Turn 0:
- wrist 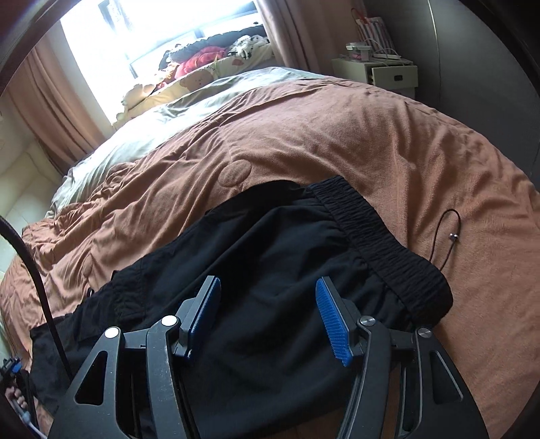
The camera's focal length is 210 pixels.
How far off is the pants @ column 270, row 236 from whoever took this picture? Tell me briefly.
I'd say 19.9 centimetres.
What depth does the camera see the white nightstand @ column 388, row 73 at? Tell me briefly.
Roughly 70.7 centimetres.
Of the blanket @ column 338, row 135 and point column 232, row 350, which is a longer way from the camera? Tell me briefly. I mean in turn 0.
The blanket @ column 338, row 135 is the more distant one.
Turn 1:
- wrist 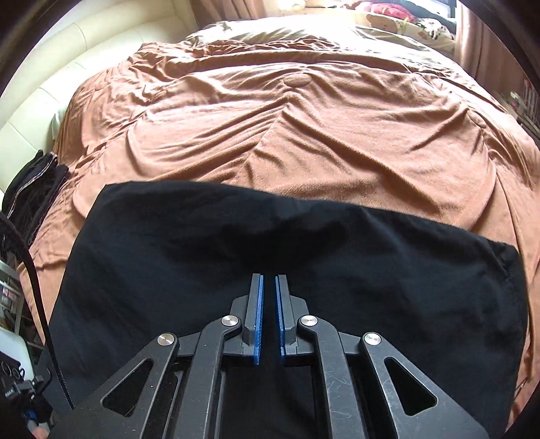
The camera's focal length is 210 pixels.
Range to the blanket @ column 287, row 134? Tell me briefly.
The blanket @ column 287, row 134 sits about 24.7 centimetres away.
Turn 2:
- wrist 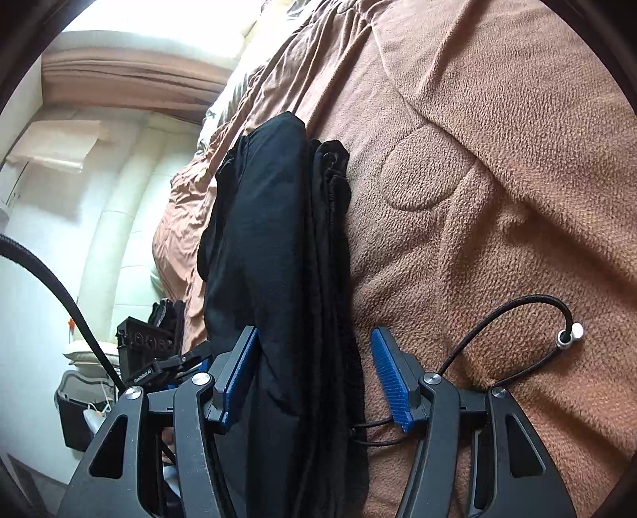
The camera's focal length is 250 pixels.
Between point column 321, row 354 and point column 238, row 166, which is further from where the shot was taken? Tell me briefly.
Probably point column 238, row 166.
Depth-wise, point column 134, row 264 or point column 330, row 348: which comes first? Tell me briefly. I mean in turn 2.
The nearer one is point column 330, row 348.
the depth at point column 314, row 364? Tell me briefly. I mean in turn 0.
Looks like 13.0 centimetres.
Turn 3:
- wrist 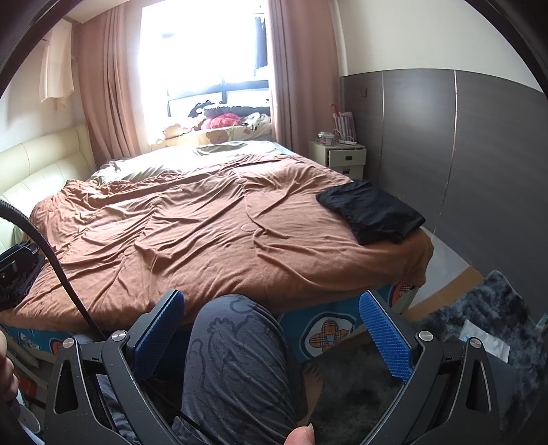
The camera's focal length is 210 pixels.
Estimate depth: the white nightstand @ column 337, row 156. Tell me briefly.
Depth: 171.1 centimetres.
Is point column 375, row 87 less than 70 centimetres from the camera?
No
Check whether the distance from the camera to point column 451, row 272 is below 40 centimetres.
No
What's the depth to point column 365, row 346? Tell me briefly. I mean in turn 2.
Close to 12.0 centimetres.
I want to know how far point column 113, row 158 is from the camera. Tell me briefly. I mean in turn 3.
Roughly 151.6 centimetres.
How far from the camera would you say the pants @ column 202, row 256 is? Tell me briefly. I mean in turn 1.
It's roughly 14.5 centimetres from the lens.
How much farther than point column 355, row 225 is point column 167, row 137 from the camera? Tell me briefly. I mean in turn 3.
Around 119.1 centimetres deeper.
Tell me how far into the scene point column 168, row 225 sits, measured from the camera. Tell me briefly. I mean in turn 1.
15.3 centimetres.
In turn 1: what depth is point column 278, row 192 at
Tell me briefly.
19.7 centimetres or so.
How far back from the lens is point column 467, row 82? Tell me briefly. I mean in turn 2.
Point column 467, row 82 sits about 8.4 centimetres away.
